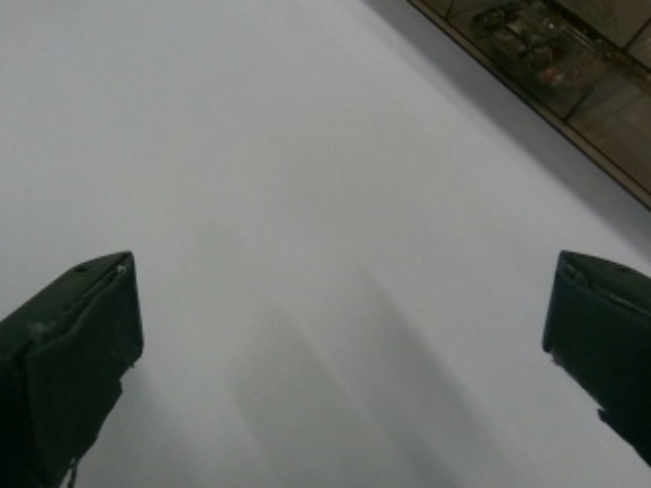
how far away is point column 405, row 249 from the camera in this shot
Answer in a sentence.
Relative to the camera, point column 405, row 249 sits at a depth of 15.2 centimeters.

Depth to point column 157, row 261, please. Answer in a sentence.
From the lens, point column 157, row 261 is about 13.9 centimeters away.

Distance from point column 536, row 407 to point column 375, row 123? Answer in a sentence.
Taking depth into account, point column 375, row 123 and point column 536, row 407 are 11.4 centimeters apart.

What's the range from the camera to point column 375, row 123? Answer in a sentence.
Point column 375, row 123 lies at roughly 17.7 centimeters from the camera.

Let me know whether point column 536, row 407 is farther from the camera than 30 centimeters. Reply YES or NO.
NO

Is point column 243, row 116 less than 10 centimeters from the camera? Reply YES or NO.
NO

